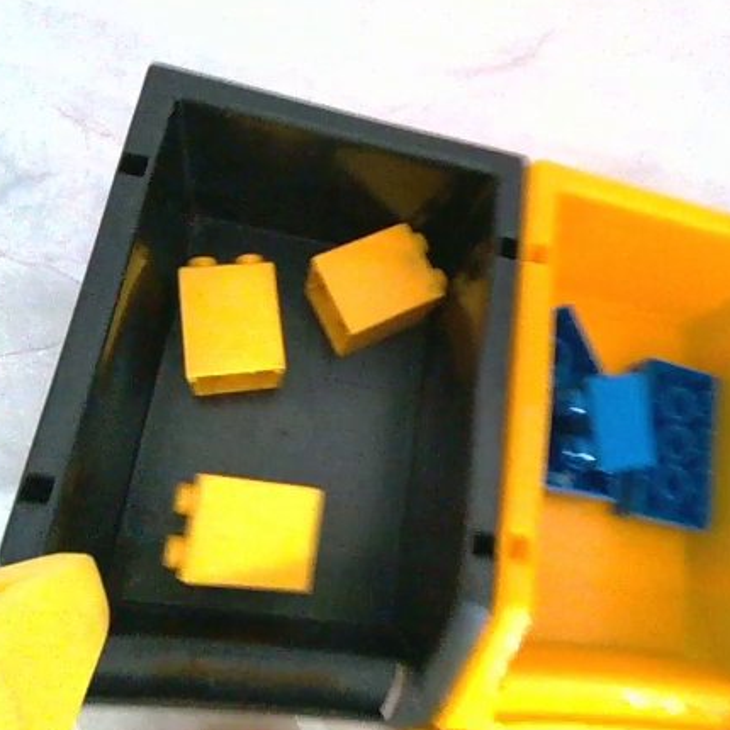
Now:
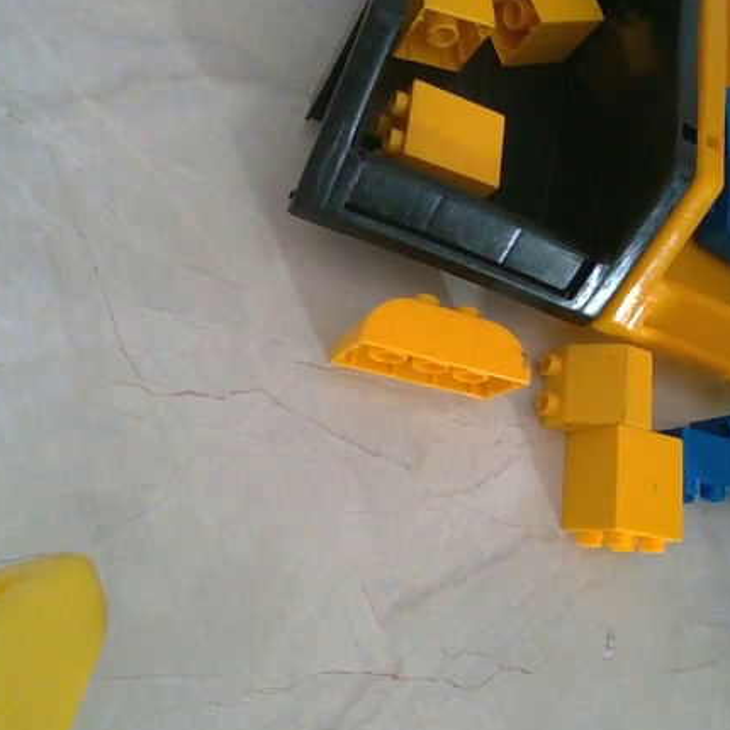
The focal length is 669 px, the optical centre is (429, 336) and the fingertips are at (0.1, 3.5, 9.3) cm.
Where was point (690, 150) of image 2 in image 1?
[484, 574]
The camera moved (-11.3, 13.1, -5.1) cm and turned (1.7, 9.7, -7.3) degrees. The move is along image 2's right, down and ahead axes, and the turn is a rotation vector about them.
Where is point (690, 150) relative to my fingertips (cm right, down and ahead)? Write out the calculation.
Same point in image 1: (484, 574)
Lens distortion: small
With the camera's turn undone = (484, 574) rotated by (-1.7, -9.7, 7.3) degrees = (338, 596)
Disparity in y = 596 - 150 = 446 px
Pixels from centre = 596 - 336 = 260 px
Depth = (focal length * move down - pixels from centre * move ahead) / disparity = (669 * 13.1 - 260 * (-5.1)) / 446 = (8763.9 - (-1326)) / 446 = 10089.9 / 446 = 22.6 cm
Right of the camera = (x - centre x) * depth / focal length = (690 - 429) * 22.6 / 669 = 8.8 cm
Down from the camera = (y - centre y) * depth / focal length = (150 - 336) * 22.6 / 669 = -6.3 cm
From the fingertips = (right, down, depth) - fingertips = (8.8, -6.3, 22.6) - (0.1, 3.5, 9.3) = (8.7, -9.8, 13.3) cm
Would the fingertips close on that exact spot? no
